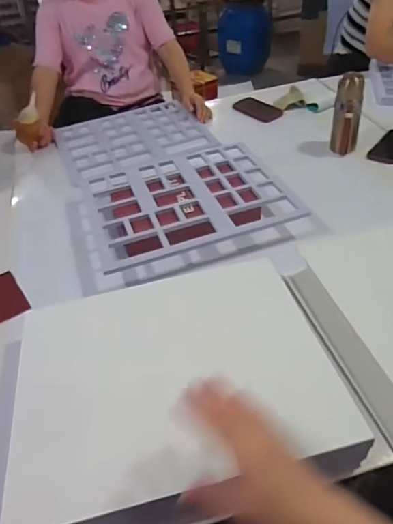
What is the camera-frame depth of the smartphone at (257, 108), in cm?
133.9
